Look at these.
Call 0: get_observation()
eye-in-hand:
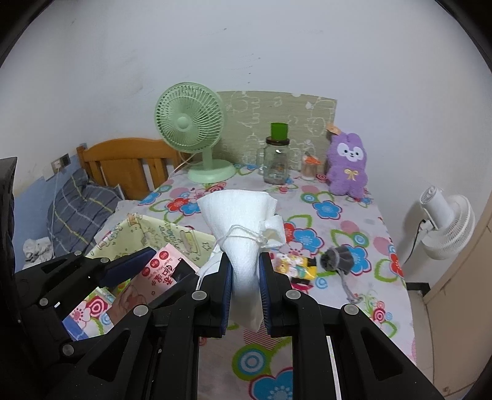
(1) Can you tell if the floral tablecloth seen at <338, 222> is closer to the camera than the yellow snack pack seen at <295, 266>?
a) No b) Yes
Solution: a
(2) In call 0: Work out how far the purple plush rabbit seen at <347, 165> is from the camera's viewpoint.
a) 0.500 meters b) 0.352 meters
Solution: a
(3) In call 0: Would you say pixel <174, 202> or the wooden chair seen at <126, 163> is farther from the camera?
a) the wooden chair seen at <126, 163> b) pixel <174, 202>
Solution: a
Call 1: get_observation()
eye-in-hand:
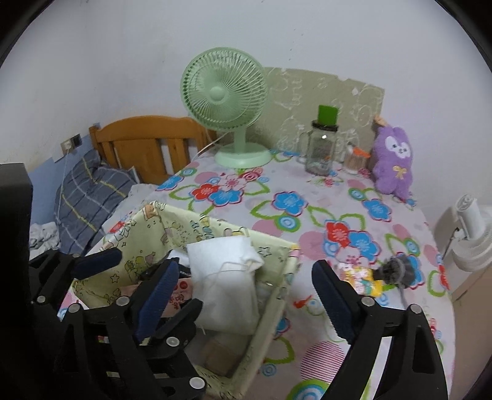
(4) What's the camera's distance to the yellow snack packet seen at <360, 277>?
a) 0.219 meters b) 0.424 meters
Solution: a
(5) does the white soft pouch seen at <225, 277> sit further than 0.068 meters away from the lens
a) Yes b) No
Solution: a
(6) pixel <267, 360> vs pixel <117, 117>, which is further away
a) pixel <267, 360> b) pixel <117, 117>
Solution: b
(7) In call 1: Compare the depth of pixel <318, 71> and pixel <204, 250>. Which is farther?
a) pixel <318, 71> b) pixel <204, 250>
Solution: a
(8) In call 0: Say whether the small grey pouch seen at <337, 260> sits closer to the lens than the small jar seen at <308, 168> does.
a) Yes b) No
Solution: a
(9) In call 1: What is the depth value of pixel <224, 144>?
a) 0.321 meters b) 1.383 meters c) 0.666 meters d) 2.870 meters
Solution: c
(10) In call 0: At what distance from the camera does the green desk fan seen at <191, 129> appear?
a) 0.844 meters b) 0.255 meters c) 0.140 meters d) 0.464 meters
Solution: d
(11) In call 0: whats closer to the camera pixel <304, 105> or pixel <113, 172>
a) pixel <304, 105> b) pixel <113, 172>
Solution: a
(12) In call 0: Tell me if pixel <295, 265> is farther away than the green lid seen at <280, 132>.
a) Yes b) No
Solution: b
